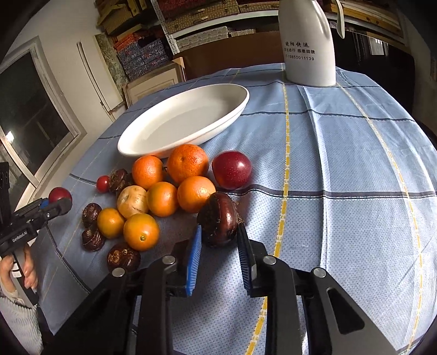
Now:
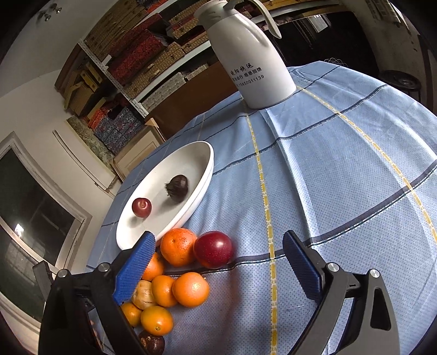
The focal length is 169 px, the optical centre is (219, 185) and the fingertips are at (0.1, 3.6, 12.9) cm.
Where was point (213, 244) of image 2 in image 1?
[234, 162]
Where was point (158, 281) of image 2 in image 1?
[157, 186]
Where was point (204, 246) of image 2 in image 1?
[224, 162]
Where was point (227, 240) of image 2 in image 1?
[248, 164]
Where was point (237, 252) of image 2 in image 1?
[253, 179]
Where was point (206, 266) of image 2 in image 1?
[220, 181]
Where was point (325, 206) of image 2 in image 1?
[339, 173]
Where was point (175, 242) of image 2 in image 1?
[188, 154]
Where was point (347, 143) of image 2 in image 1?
[367, 140]
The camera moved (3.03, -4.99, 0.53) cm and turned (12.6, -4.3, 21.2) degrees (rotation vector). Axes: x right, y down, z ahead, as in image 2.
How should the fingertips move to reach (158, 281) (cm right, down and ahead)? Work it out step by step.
Same point in image 1: (157, 186)
Lens distortion: too large to triangulate
Depth by eye ≈ 15.5 cm
Right of the camera ≈ -6.8 cm
Down from the camera ≈ 10.5 cm
From the fingertips = (right, down, depth) - fingertips = (-6.8, 10.5, 15.5) - (0.1, 3.6, 12.9) = (-6.9, 6.9, 2.6) cm
Between the fingers? no
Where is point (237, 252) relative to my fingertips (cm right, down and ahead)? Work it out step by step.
Same point in image 1: (253, 179)
Lens distortion: too large to triangulate
Depth by eye ≈ 16.1 cm
Right of the camera ≈ 1.8 cm
Down from the camera ≈ 6.7 cm
From the fingertips = (right, down, depth) - fingertips = (1.8, 6.7, 16.1) - (0.1, 3.6, 12.9) = (1.7, 3.1, 3.2) cm
Between the fingers? no
